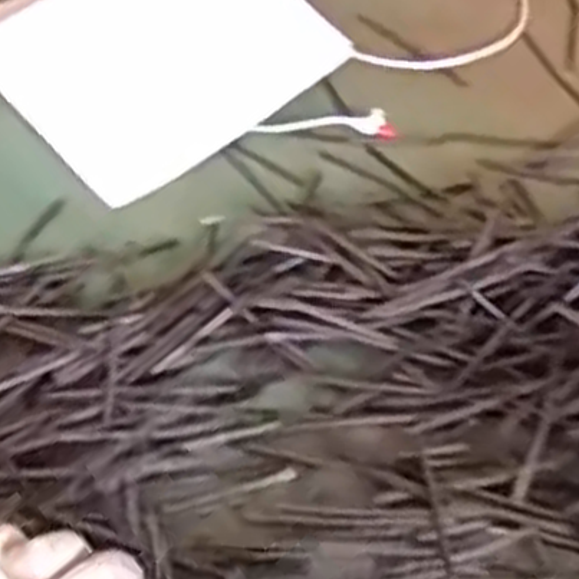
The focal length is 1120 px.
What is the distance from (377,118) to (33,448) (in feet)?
1.03

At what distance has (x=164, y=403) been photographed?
56.5 centimetres

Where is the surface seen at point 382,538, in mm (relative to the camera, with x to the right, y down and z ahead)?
(41, 110, 524)

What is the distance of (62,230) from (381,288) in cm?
19.1

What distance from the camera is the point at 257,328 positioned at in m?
0.59

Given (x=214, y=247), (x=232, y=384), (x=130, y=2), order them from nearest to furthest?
(x=232, y=384)
(x=214, y=247)
(x=130, y=2)

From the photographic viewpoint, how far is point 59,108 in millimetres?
786

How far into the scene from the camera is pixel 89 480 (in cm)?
52.4

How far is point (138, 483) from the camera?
20.83 inches

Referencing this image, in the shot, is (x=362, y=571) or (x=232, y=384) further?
(x=232, y=384)

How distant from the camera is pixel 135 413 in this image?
1.829ft

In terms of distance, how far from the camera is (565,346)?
0.56 meters

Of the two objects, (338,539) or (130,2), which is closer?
(338,539)

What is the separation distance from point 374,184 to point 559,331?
0.587 ft

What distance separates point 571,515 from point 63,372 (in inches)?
9.82

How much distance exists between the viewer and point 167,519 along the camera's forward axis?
1.733 ft

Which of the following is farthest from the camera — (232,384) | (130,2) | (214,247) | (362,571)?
(130,2)

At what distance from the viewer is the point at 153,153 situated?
831 millimetres

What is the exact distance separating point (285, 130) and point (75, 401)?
0.25 metres

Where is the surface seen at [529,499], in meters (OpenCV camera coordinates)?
(0.109, 0.095, 0.535)

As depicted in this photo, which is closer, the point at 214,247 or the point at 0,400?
the point at 0,400

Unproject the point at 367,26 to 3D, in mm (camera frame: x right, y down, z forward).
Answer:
(59, -200, 842)

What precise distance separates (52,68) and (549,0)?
0.37 meters
